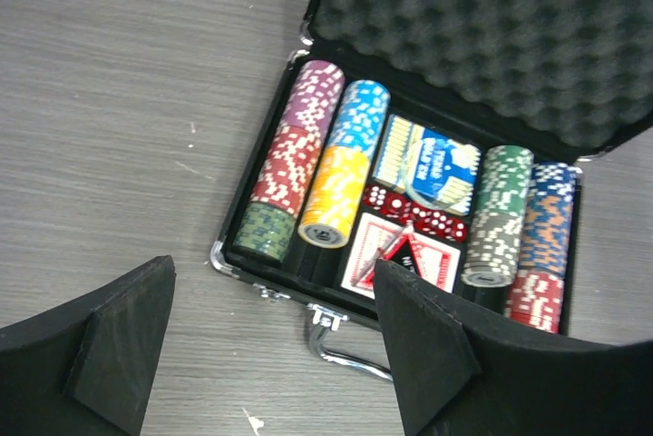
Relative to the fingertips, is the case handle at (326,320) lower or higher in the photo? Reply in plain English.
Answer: The case handle at (326,320) is lower in the photo.
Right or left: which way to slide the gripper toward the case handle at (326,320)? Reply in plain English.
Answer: With respect to the fingers, the case handle at (326,320) is located on the right.
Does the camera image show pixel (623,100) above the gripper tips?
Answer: Yes.
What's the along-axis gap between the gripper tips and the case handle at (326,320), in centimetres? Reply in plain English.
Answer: The axial distance from the jaws to the case handle at (326,320) is 4.7 centimetres.
